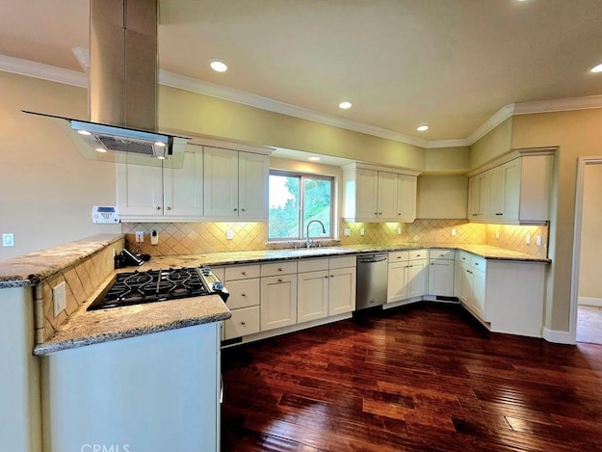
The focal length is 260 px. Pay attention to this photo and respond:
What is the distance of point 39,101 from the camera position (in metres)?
2.31

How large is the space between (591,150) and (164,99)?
4.51 metres

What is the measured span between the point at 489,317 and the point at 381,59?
325 cm

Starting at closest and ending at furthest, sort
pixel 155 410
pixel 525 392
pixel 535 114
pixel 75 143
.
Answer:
pixel 155 410
pixel 75 143
pixel 525 392
pixel 535 114

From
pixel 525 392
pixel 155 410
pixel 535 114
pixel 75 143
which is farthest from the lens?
pixel 535 114

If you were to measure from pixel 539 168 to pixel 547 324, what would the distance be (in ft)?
6.03

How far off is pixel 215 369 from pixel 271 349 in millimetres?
1692

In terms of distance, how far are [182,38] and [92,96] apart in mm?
842

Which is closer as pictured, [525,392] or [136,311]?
[136,311]

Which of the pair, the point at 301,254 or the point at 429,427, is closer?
the point at 429,427

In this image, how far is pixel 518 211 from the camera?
3142 mm

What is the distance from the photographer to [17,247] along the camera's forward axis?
7.55ft

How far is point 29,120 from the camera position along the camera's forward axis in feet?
7.50

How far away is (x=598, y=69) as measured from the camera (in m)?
2.28

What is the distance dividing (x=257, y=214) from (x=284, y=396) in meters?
1.87

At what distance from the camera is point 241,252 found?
3.31 meters

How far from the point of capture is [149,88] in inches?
64.6

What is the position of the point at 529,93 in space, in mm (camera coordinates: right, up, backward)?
(2395, 1384, -2720)

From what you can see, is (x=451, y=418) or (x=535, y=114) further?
(x=535, y=114)

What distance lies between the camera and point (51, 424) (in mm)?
995

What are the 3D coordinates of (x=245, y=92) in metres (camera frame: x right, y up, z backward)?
(-0.59, 1.43, -2.79)

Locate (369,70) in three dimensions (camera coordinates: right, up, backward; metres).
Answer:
(0.62, 1.40, -2.35)

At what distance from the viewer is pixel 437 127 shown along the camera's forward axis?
12.3ft
